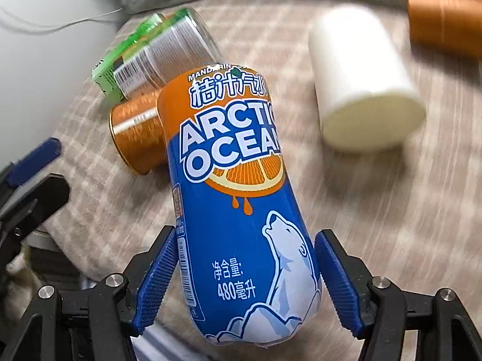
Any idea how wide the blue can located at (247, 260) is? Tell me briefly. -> Width-wise, the blue can located at (247, 260) comes in at 0.051m.
